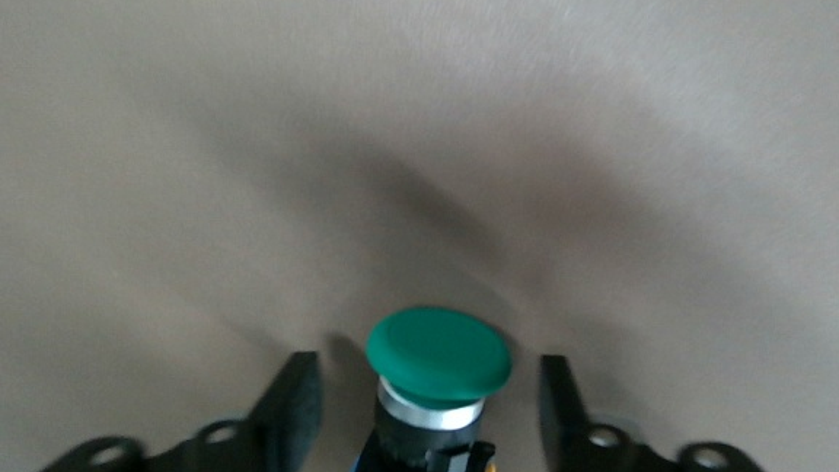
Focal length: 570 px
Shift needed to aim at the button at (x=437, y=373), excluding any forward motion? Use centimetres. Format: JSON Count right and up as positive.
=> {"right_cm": 0.2, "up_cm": 1.3}
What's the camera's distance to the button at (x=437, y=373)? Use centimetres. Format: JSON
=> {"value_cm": 14.3}
